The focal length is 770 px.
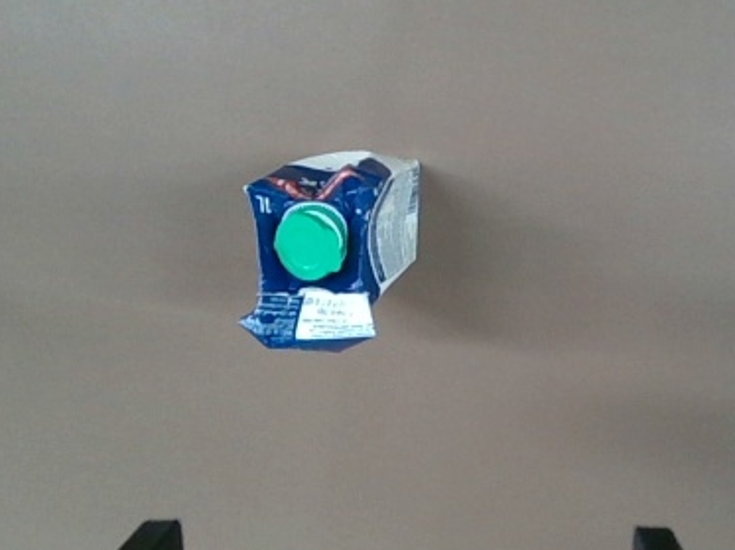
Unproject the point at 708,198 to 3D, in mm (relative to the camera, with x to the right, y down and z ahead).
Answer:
(232, -52, 494)

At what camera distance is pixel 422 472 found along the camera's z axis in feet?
1.88

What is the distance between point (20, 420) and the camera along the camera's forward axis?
0.62 metres

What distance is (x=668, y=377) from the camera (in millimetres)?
527

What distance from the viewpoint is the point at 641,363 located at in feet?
1.73

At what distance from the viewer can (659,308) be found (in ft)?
1.70

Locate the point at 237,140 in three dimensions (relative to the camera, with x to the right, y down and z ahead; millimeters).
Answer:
(-88, -92, 540)

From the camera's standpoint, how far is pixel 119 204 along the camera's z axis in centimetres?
56.4

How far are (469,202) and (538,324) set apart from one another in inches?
3.94

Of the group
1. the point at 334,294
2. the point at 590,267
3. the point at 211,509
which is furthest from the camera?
the point at 211,509

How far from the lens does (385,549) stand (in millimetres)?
594

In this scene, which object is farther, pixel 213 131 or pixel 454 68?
pixel 213 131

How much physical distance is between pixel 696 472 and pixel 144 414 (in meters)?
0.41

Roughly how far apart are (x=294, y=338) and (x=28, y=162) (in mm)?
316

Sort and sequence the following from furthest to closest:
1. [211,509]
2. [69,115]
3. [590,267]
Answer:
1. [211,509]
2. [69,115]
3. [590,267]

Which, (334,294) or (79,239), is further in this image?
(79,239)

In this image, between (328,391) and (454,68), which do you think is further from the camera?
(328,391)

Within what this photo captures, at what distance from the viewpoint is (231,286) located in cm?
56.5

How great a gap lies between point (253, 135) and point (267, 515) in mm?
289

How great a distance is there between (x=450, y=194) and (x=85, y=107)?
0.26 metres

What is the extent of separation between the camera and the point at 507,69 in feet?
1.63

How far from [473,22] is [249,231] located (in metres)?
0.21

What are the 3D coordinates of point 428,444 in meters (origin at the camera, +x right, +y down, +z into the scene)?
(0.046, 0.126, 0.568)
